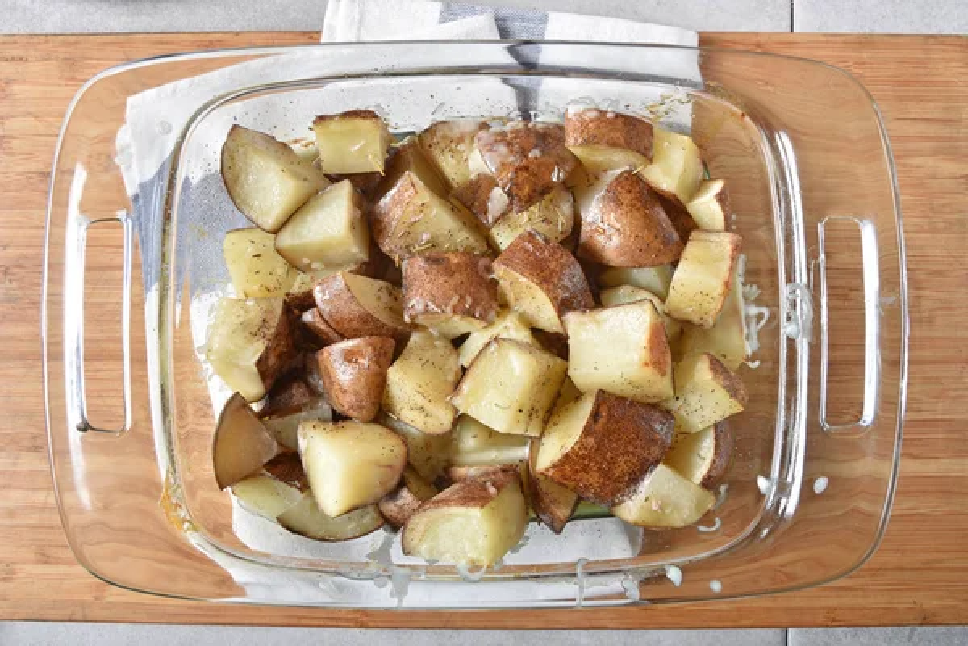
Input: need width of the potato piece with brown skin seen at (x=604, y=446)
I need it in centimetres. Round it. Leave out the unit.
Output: 5
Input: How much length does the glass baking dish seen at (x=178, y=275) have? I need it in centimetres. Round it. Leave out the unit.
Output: 39
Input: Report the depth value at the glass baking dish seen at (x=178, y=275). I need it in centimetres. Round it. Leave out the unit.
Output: 68
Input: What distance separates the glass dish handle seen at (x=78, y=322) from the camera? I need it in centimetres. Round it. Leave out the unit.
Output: 65
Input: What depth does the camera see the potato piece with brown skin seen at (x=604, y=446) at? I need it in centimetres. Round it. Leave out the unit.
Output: 60
